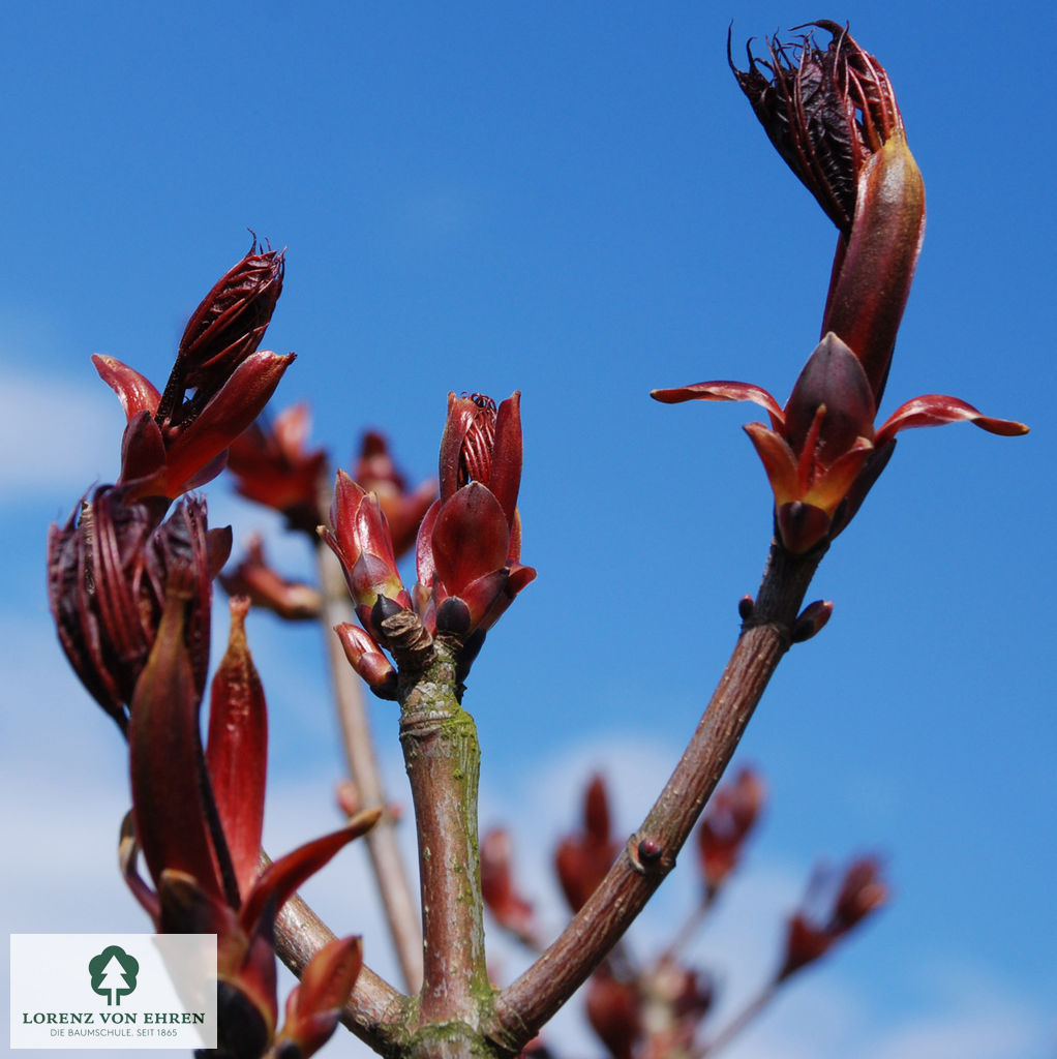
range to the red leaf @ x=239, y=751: 16.2 cm
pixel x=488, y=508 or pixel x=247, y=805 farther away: Pixel x=488, y=508
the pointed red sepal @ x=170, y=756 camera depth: 15.3 cm
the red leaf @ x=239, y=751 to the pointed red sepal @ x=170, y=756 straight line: 1.0 cm
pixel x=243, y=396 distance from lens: 20.0 cm
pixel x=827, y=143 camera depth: 20.1 cm
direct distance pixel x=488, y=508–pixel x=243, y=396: 2.6 cm
